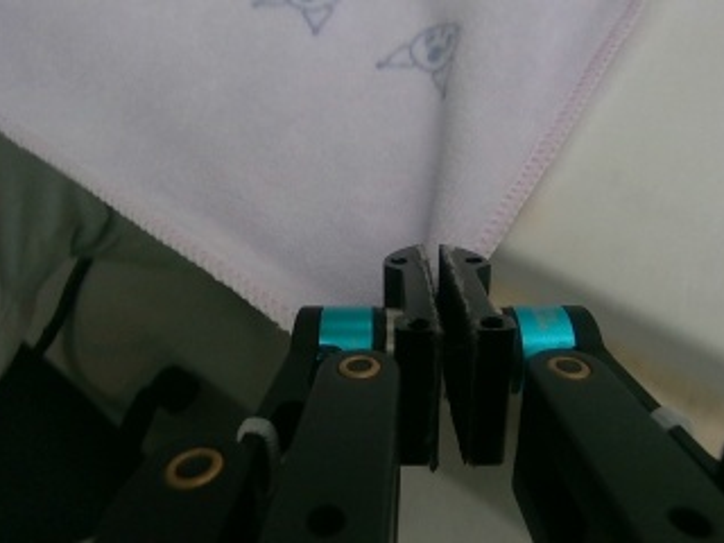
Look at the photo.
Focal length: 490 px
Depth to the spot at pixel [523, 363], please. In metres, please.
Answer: 0.077 m.
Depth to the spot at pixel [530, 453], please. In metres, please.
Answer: 0.071 m.
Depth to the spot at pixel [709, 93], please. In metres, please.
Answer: 0.145 m.
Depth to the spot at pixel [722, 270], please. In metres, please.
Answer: 0.141 m.
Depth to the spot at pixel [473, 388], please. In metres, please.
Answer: 0.076 m.
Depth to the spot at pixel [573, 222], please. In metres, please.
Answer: 0.154 m.
